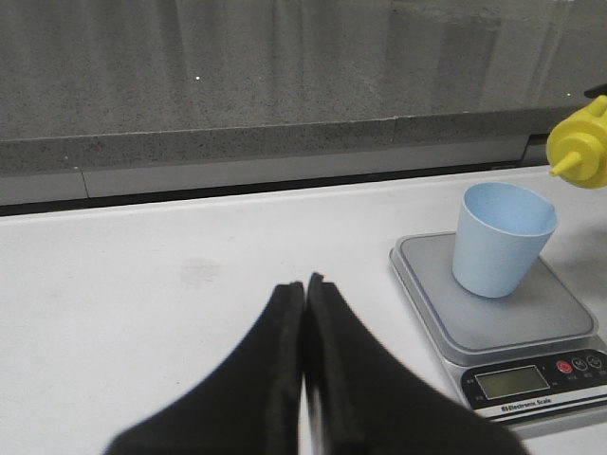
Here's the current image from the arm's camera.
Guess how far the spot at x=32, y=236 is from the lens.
I'd estimate 51.6 cm.
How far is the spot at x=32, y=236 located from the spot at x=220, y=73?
I'd say 32.8 cm.
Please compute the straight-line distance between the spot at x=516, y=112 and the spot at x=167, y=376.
roughly 52.1 cm
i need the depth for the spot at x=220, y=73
67.4 cm from the camera.
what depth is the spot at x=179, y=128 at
I'd say 52.8 cm.
